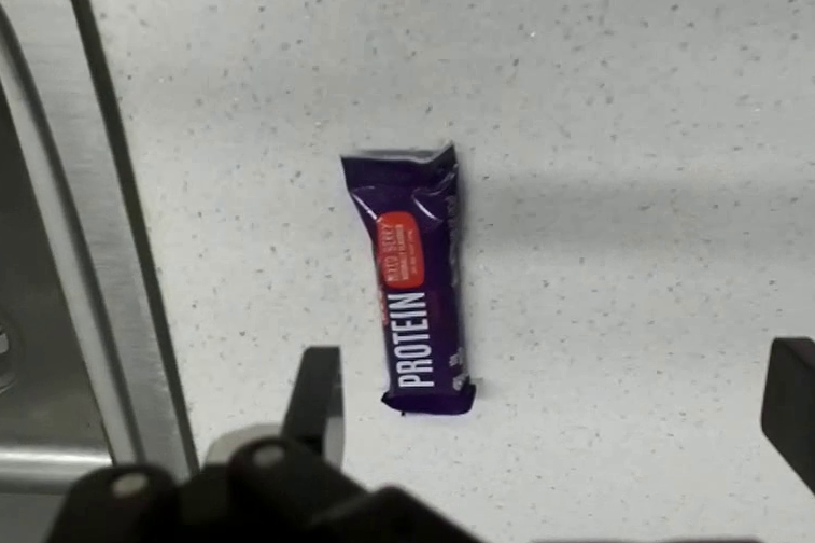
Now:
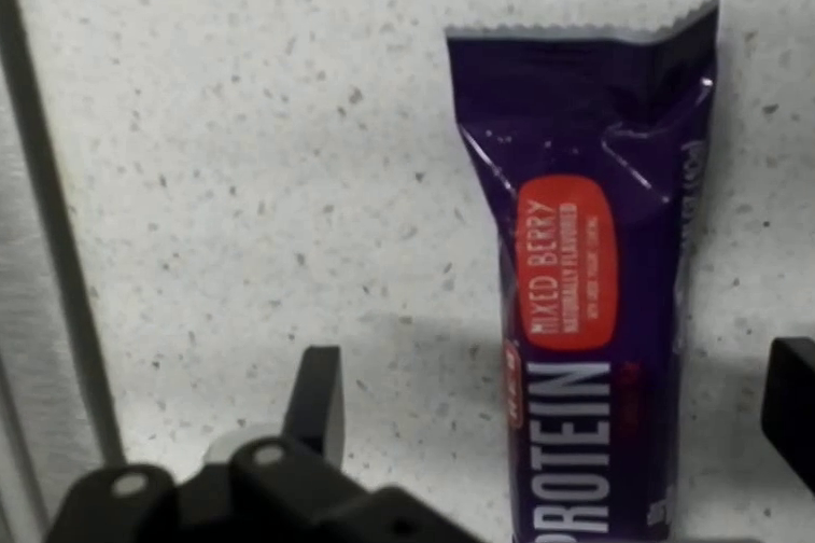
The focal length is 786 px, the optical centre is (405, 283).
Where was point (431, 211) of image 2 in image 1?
[338, 224]
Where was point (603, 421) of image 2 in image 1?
[424, 318]
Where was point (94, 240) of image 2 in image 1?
[161, 244]
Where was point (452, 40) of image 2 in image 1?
[342, 156]
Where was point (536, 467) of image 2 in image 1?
[396, 342]
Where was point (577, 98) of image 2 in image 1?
[399, 181]
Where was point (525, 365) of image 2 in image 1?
[386, 296]
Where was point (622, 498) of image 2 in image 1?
[437, 354]
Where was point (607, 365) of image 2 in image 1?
[423, 293]
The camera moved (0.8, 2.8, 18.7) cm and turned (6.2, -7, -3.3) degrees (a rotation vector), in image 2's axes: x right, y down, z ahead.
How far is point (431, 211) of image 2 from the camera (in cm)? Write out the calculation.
In image 1: (338, 224)
Lens distortion: small
Without the rotation = (338, 224) rotated by (-6.2, 7, 3.3) degrees = (435, 308)
Shift in y = 308 - 211 = 97 px
Pixels from centre = 308 - 283 = 25 px
Depth = (focal length · move down - pixels from centre · move ahead) / shift = (786 · 2.8 - 25 · 18.7) / 97 = (2200.8 - 467.5) / 97 = 1733.3 / 97 = 17.9 cm
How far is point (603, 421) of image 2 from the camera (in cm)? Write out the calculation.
In image 1: (424, 318)
Lens distortion: small
Without the rotation = (424, 318) rotated by (-6.2, 7, 3.3) degrees = (517, 409)
Shift in x = 517 - 603 = -86 px
Pixels from centre = 517 - 405 = 112 px
Depth = (focal length · move right - pixels from centre · move ahead) / shift = (786 · 0.8 - 112 · 18.7) / (-86) = (628.8 - 2094.4) / (-86) = -1465.6 / (-86) = 17.0 cm
